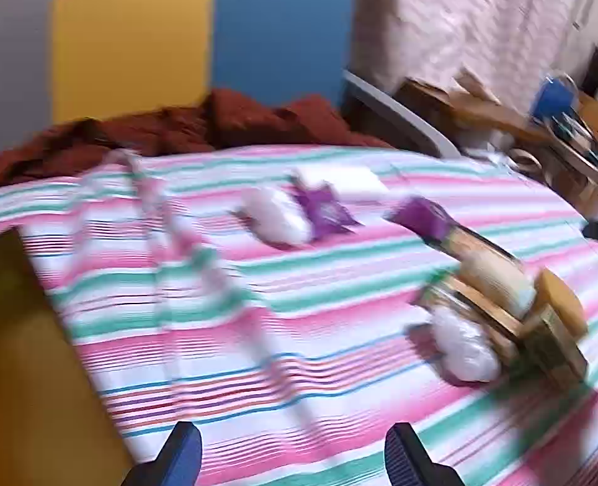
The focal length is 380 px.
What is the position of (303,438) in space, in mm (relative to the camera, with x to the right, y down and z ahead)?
(3, 111, 198)

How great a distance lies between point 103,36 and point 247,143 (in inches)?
19.52

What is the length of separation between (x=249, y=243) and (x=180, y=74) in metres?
0.68

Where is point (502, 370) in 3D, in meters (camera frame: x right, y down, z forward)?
(0.172, 0.098, 0.273)

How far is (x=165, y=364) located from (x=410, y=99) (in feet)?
3.33

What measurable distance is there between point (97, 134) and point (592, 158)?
5.941 ft

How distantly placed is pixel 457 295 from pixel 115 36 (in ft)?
2.88

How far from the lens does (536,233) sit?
1.619 ft

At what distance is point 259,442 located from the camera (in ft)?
0.63

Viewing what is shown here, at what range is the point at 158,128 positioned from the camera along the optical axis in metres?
0.76

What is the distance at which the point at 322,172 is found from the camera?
43.3 centimetres

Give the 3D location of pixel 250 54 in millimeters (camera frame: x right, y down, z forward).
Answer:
(-114, -479, 871)

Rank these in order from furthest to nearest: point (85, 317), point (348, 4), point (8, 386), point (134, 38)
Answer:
1. point (348, 4)
2. point (134, 38)
3. point (85, 317)
4. point (8, 386)

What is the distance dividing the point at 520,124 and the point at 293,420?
1.25 meters

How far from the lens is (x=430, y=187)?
1.663ft

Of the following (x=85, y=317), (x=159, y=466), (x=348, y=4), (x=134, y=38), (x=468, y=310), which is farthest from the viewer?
(x=348, y=4)

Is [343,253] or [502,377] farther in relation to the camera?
[343,253]

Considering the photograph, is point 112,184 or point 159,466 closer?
point 159,466

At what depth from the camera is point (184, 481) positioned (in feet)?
0.28

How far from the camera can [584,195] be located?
63.73 inches

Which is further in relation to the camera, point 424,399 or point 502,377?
point 502,377

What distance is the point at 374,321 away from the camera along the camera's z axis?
29.3 cm

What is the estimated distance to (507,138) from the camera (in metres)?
1.16
